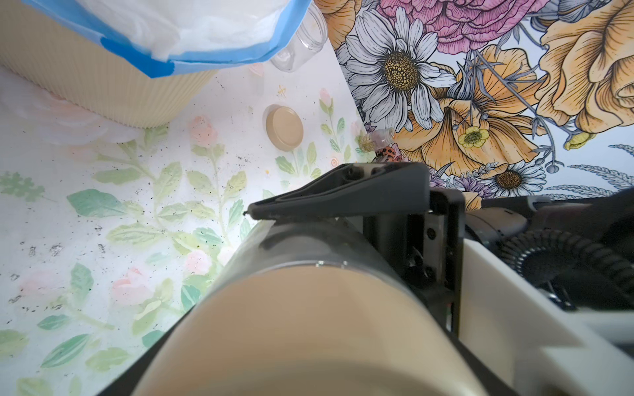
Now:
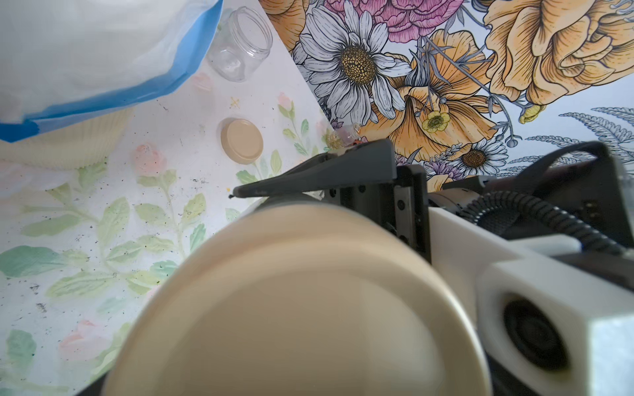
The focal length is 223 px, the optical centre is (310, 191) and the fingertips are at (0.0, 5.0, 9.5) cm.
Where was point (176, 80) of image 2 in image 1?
[270, 51]
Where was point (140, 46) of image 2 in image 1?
[268, 9]
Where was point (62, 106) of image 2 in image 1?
[193, 53]
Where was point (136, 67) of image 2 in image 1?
[254, 29]
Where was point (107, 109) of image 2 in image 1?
[219, 65]
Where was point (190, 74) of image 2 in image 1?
[279, 47]
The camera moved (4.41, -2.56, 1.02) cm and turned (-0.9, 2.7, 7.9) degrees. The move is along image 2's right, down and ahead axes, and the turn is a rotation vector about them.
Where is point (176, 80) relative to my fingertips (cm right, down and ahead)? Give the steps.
In image 1: (270, 51)
Lens distortion: small
Without the rotation = (270, 51) rotated by (0.9, -2.7, -7.9) degrees = (239, 52)
Disparity in x = 239 - 176 = 63 px
Pixels from centre = 239 - 310 = -71 px
Depth = (focal length * move right - pixels from centre * move ahead) / disparity = (223 * 4.41 - (-71) * 1.02) / 63 = (983.43 - (-72.42)) / 63 = 1055.85 / 63 = 16.8 cm
Right of the camera ~ -10.1 cm
Down from the camera ~ -7.9 cm
Offset = (right, down, depth) - fingertips = (-10.1, -7.9, 16.8) - (0.0, 5.0, 9.5) = (-10.1, -12.9, 7.3) cm
Between the fingers? no
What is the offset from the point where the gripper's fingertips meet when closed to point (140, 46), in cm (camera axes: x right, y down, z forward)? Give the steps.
In image 1: (268, 9)
Lens distortion: small
Without the rotation = (268, 9) rotated by (0.9, -2.7, -7.9) degrees = (231, 9)
Disparity in x = 231 - 140 = 91 px
Pixels from centre = 231 - 310 = -79 px
Depth = (focal length * move right - pixels from centre * move ahead) / disparity = (223 * 4.41 - (-79) * 1.02) / 91 = (983.43 - (-80.58)) / 91 = 1064.01 / 91 = 11.7 cm
Right of the camera ~ -9.0 cm
Down from the camera ~ -7.2 cm
Offset = (right, down, depth) - fingertips = (-9.0, -7.2, 11.7) - (0.0, 5.0, 9.5) = (-9.0, -12.2, 2.2) cm
Between the fingers? no
